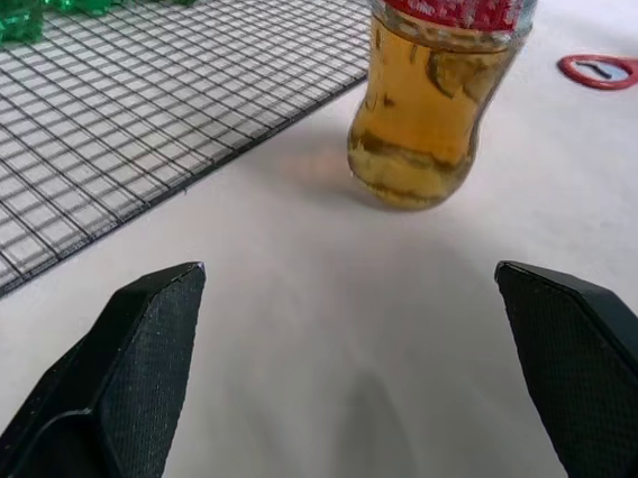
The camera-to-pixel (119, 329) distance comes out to 68 millimeters.
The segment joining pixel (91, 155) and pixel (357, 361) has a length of 145 millimeters.
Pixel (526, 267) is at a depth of 93 millimeters.
